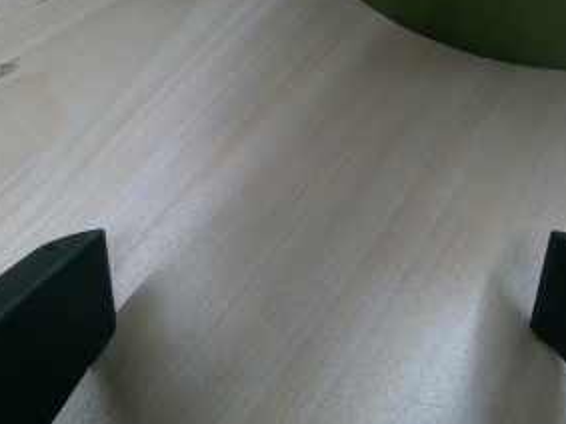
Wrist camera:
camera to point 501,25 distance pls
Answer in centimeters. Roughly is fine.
Close to 13 cm.
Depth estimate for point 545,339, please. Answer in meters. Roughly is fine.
Roughly 0.09 m.
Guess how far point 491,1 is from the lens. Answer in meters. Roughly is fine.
Depth: 0.12 m.
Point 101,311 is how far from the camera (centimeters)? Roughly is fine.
8 cm.
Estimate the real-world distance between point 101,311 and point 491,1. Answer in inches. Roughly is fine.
About 5 in, straight-line.
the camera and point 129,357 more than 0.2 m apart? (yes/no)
no
